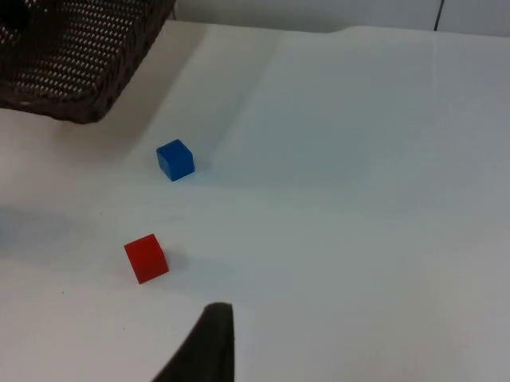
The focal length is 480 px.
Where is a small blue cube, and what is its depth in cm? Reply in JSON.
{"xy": [174, 159], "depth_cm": 51.6}
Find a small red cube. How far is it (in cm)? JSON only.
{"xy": [146, 256], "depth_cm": 43.8}
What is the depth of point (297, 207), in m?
0.51
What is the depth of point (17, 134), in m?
0.59
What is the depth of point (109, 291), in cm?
44.7
